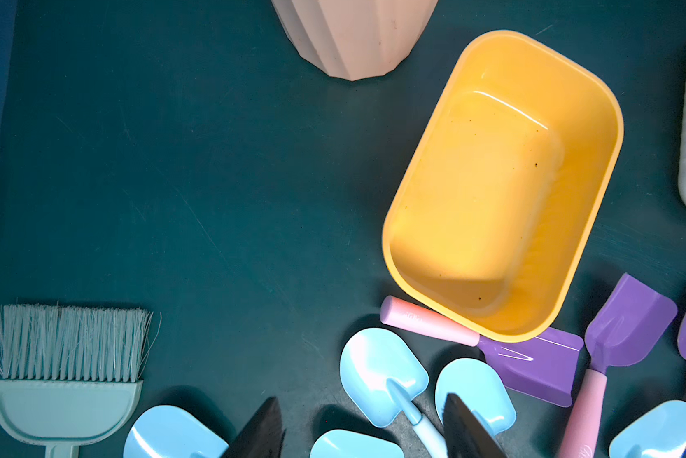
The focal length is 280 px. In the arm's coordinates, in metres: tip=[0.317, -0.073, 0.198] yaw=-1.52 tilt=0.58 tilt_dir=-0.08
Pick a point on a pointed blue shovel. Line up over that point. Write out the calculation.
Pointed blue shovel: at (381, 372)
Going straight down, the gripper lands at: (348, 308)
Offset right in the picture ≈ 0.032 m
Offset up in the picture ≈ -0.055 m
Picture right, in the arm's axes = (cos(yaw), sin(yaw)) = (cos(-1.52), sin(-1.52)) = (0.051, -0.999)
Picture up, in the arm's axes = (-sin(yaw), cos(yaw)) = (0.999, 0.051)
Move = offset right × picture right + offset up × picture up = 0.032 × (0.051, -0.999) + (-0.055) × (0.999, 0.051) = (-0.053, -0.035) m
Goal = tip + move = (0.317, -0.073) + (-0.053, -0.035) = (0.264, -0.108) m
Length of the move = √((-0.053)² + (-0.035)²) = 0.064 m
Already lined up (within 0.02 m)? 0.064 ≥ 0.02, so no
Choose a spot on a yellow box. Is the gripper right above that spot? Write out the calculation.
Yellow box: at (488, 222)
Going straight down, the gripper lands at: (348, 308)
Offset right in the picture ≈ 0.150 m
Offset up in the picture ≈ 0.081 m
Picture right, in the arm's axes = (cos(yaw), sin(yaw)) = (cos(-1.52), sin(-1.52)) = (0.051, -0.999)
Picture up, in the arm's axes = (-sin(yaw), cos(yaw)) = (0.999, 0.051)
Move = offset right × picture right + offset up × picture up = 0.150 × (0.051, -0.999) + 0.081 × (0.999, 0.051) = (0.089, -0.146) m
Goal = tip + move = (0.317, -0.073) + (0.089, -0.146) = (0.406, -0.219) m
Length of the move = √(0.089² + (-0.146)²) = 0.171 m
Lined up (within 0.02 m)? 0.171 ≥ 0.02, so no
